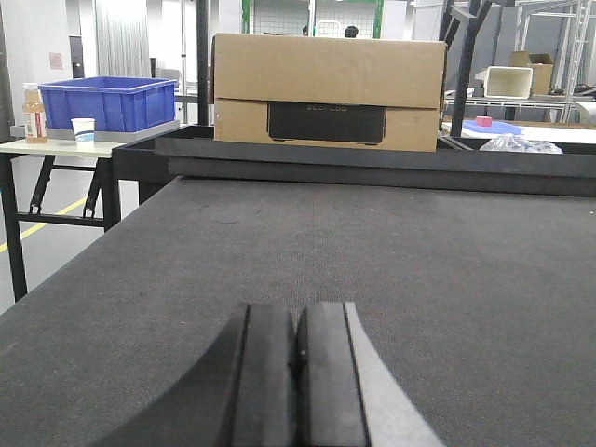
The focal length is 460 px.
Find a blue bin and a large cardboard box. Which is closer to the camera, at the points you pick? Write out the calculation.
Blue bin: at (110, 101), depth ≈ 143.9 cm
Large cardboard box: at (326, 90), depth ≈ 91.8 cm
Comparison: 91.8 < 143.9
Answer: large cardboard box
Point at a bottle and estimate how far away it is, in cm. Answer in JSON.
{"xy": [34, 112], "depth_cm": 138.4}
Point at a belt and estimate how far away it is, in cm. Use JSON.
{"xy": [372, 252], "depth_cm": 60.5}
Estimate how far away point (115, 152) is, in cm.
129.3
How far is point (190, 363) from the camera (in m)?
0.37
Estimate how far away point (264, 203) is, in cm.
80.8
